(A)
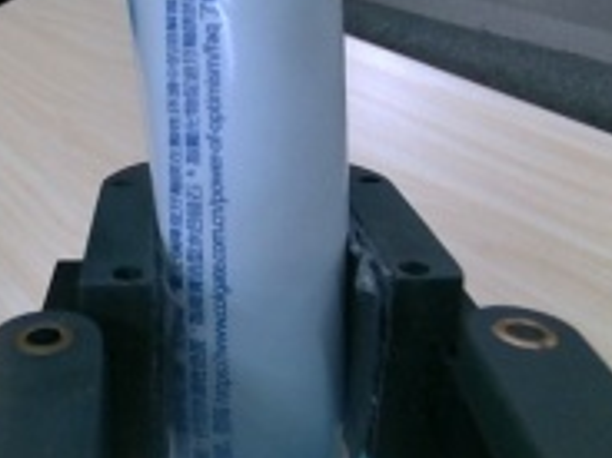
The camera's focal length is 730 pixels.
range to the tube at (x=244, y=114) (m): 0.081
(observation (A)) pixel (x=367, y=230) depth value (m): 0.090
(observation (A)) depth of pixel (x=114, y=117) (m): 0.457
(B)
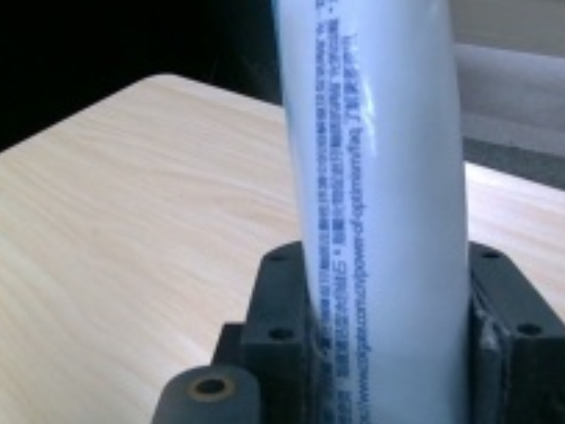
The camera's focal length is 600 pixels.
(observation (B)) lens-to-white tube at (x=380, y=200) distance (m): 0.081
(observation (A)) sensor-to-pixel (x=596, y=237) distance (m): 0.375
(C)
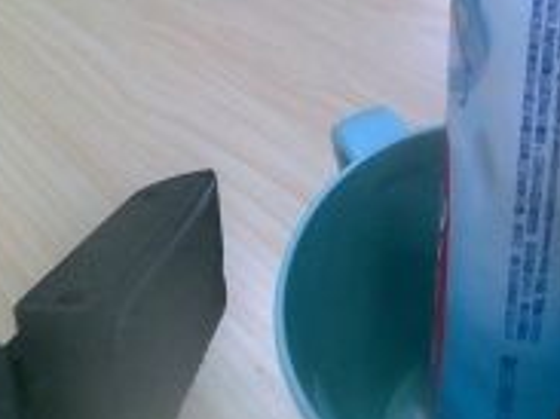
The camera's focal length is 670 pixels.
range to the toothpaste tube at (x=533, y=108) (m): 0.103
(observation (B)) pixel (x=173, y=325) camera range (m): 0.319
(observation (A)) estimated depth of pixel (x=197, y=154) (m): 0.083
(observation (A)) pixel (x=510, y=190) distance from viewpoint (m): 0.398
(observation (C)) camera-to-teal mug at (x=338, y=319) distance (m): 0.166
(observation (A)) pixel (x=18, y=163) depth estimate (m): 0.432
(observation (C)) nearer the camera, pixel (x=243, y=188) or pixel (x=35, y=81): pixel (x=243, y=188)
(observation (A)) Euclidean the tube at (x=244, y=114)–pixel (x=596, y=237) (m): 0.327
